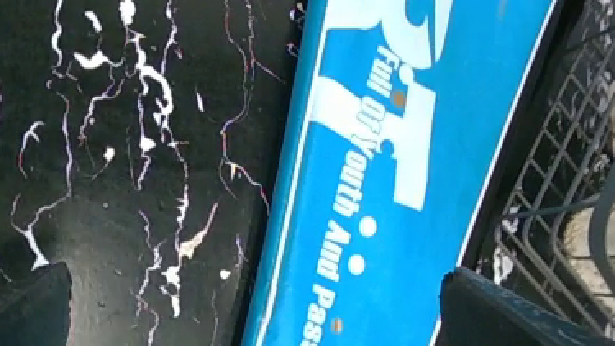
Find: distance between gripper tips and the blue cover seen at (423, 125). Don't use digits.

Thirty centimetres.

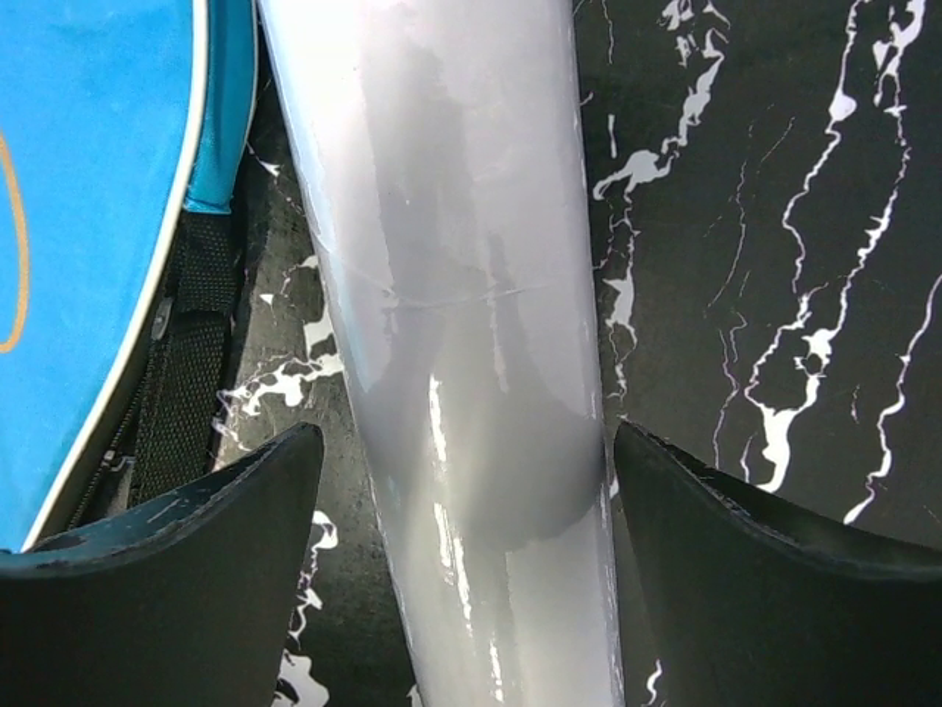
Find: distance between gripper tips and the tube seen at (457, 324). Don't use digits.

Four centimetres.

